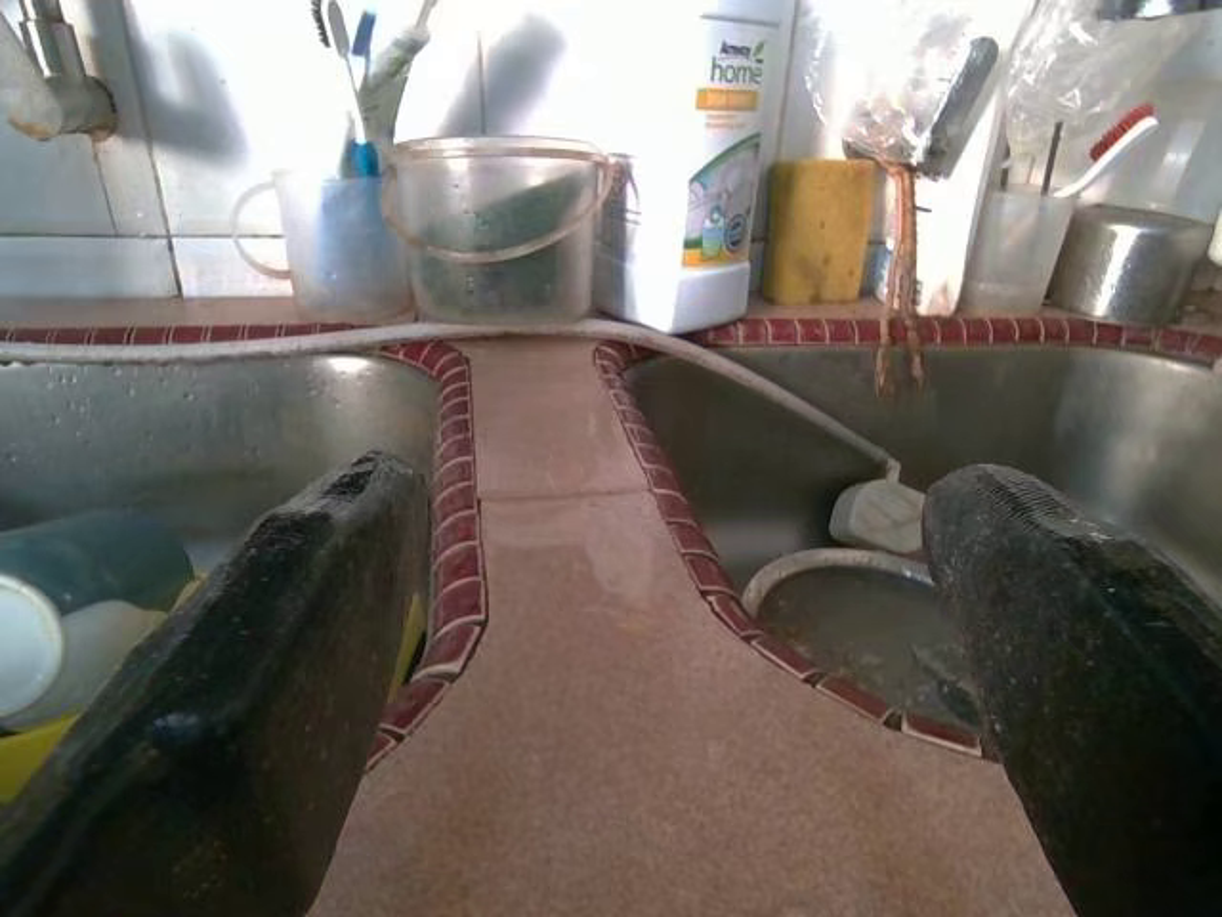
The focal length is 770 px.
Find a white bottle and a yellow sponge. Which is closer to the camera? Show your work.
White bottle: pixel (673, 268), depth ≈ 41.6 cm
Yellow sponge: pixel (821, 195), depth ≈ 47.7 cm
Compare the depths: 41.6 < 47.7
Answer: white bottle
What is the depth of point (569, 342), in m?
0.418
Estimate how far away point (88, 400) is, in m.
0.401
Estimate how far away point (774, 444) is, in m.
0.477
